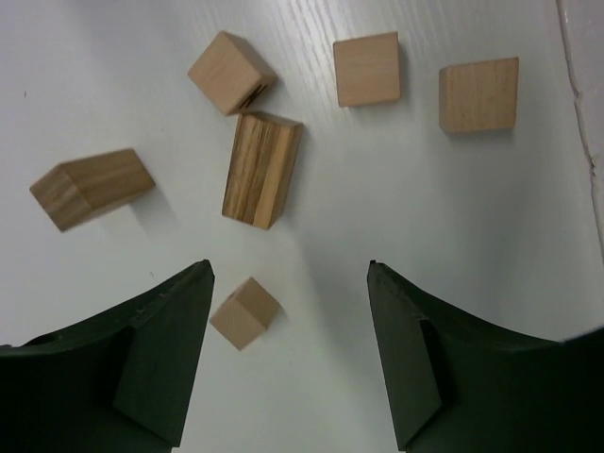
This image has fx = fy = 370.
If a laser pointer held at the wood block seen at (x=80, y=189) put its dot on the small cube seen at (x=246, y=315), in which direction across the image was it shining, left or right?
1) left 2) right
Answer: 2
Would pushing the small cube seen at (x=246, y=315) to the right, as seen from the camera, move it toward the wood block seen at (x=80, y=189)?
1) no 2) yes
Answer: 1
